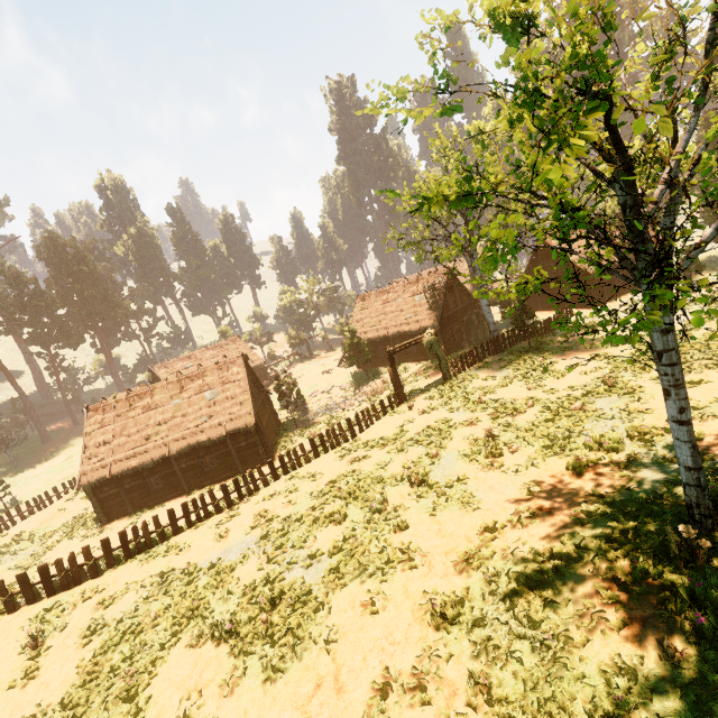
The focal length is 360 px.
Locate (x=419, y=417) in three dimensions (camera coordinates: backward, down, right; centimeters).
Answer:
(-1984, 326, 332)

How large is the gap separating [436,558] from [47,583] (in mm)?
14546

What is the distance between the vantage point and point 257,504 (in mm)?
16812

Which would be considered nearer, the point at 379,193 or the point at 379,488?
the point at 379,193

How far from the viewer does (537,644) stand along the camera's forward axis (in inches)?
251

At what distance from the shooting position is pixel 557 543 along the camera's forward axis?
8.24 meters

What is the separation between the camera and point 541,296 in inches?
1549

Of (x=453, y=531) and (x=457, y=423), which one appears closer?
(x=453, y=531)

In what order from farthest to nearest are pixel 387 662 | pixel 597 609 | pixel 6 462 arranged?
pixel 6 462 > pixel 387 662 > pixel 597 609

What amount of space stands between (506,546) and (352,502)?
617cm

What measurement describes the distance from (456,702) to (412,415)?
1457 centimetres

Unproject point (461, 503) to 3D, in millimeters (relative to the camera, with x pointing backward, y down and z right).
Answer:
(-11211, 4502, 3206)

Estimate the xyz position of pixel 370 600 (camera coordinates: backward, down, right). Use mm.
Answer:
(-9211, 6203, 302)

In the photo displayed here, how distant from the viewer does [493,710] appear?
19.2 feet

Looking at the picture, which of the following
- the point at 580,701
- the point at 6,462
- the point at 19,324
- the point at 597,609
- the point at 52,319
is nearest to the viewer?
the point at 580,701

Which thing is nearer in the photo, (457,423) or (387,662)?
(387,662)

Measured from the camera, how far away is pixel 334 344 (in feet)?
227

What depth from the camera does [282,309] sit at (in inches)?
3022

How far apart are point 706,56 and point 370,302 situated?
3641 centimetres

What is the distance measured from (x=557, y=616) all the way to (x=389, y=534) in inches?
206

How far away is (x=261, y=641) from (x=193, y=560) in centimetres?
602

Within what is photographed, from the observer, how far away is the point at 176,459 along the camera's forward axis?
25359 millimetres

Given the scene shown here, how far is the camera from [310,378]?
46.0 meters
